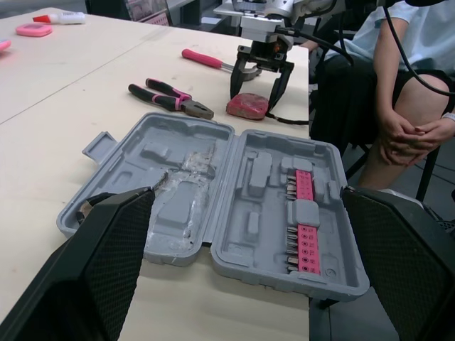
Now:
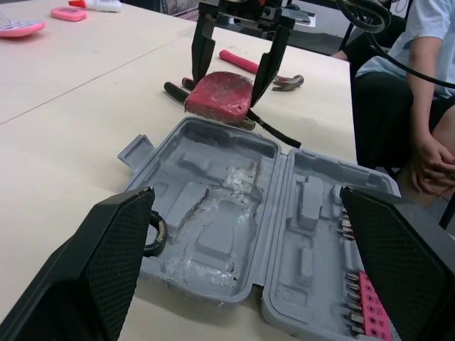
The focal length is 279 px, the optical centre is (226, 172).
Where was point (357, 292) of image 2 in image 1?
[296, 240]
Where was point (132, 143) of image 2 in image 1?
[95, 139]
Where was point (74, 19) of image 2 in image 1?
[39, 34]
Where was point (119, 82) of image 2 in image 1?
[85, 89]
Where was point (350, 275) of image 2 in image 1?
[290, 228]
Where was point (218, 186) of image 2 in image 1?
[177, 169]
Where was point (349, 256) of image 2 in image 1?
[290, 214]
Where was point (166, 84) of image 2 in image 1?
[130, 86]
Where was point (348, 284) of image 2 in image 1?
[288, 235]
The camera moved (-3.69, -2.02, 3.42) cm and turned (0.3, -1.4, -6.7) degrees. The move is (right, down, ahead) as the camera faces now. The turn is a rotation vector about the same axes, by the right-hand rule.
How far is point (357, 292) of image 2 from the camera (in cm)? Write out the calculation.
Same point in image 1: (296, 240)
Lens distortion: small
Without the rotation = (296, 240) rotated by (-0.3, 1.4, 6.7) degrees = (295, 250)
Shift in x = 295 - 357 = -62 px
Pixels from centre = 295 - 226 = 69 px
Depth = (focal length * move right - pixels from centre * move ahead) / shift = (279 * (-3.69) - 69 * 3.42) / (-62) = (-1029.51 - 235.98) / (-62) = -1265.49 / (-62) = 20.4 cm
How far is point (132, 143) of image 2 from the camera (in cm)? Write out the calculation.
Same point in image 1: (95, 139)
Lens distortion: small
Without the rotation = (95, 139) rotated by (-0.3, 1.4, 6.7) degrees = (108, 126)
Shift in x = 108 - 132 = -24 px
Pixels from centre = 108 - 226 = -118 px
Depth = (focal length * move right - pixels from centre * move ahead) / shift = (279 * (-3.69) - (-118) * 3.42) / (-24) = (-1029.51 - (-403.56)) / (-24) = -625.95 / (-24) = 26.1 cm
